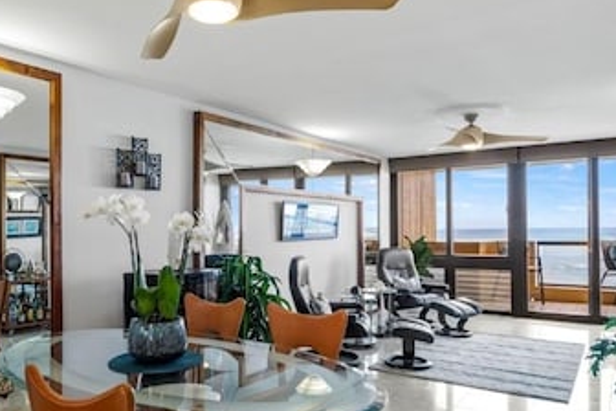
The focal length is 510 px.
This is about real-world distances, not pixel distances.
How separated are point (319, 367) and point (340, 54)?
220cm

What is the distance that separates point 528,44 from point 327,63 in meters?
1.28

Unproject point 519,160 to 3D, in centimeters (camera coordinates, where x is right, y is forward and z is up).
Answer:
(293, 750, 58)

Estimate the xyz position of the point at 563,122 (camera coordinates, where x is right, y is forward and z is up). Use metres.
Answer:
(2.71, 5.82, 0.85)

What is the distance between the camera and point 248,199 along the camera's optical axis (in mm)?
5334

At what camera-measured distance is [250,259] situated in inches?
164

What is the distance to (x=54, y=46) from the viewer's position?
3.15 meters

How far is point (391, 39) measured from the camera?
328 cm

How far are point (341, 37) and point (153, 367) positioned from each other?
223cm

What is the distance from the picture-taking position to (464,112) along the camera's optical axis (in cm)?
511

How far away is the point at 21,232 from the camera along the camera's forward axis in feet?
10.1

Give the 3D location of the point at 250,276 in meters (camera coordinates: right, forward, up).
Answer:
(-0.46, 3.92, -0.57)

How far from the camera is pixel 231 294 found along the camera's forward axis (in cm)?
392

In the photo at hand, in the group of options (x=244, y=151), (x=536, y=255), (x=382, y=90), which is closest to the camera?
(x=382, y=90)

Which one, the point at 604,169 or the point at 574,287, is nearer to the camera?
the point at 604,169

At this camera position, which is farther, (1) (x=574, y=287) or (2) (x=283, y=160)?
(1) (x=574, y=287)

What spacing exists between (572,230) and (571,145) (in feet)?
4.05

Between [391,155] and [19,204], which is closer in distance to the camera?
[19,204]

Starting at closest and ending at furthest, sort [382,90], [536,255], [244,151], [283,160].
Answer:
1. [382,90]
2. [244,151]
3. [283,160]
4. [536,255]

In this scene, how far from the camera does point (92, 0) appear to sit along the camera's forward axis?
2.60m

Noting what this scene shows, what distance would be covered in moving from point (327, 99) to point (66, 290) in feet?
8.96

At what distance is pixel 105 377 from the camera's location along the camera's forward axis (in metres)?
1.84

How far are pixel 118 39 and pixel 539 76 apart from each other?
3.05 m
